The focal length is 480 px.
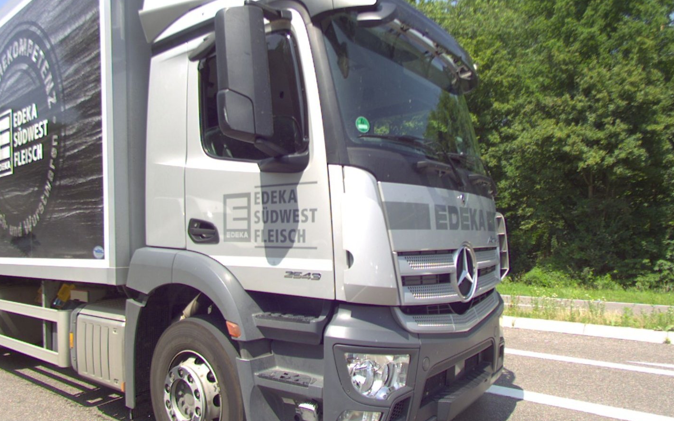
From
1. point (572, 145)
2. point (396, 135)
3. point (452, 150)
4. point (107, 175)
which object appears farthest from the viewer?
point (572, 145)

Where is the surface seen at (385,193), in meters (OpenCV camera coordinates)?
(0.24, -0.08, 2.41)

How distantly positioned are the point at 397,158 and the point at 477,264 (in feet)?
3.34

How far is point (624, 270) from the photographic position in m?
21.1

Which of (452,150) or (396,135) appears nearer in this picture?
(396,135)

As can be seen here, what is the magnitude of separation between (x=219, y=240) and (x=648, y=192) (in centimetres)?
2546

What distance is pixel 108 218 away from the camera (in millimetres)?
3412

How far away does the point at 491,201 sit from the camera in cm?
340

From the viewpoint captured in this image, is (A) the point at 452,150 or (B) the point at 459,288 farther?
(A) the point at 452,150

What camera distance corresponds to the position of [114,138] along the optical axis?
331 cm

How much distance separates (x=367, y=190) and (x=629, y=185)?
77.6 feet

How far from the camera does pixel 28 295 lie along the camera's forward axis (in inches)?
212

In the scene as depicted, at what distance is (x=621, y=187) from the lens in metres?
22.5

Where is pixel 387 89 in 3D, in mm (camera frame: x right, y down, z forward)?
(245, -581, 2431)

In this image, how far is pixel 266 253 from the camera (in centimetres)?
256

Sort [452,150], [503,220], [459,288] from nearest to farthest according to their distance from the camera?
[459,288] → [452,150] → [503,220]

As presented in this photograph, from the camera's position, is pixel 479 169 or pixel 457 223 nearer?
pixel 457 223

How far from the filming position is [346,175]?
2.41 m

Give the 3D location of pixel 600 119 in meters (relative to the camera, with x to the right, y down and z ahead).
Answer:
(10.29, -3.45, 19.76)

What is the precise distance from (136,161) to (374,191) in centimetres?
198

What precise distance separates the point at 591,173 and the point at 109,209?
22680mm

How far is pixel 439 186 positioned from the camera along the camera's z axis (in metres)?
2.78

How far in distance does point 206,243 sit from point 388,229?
122 centimetres
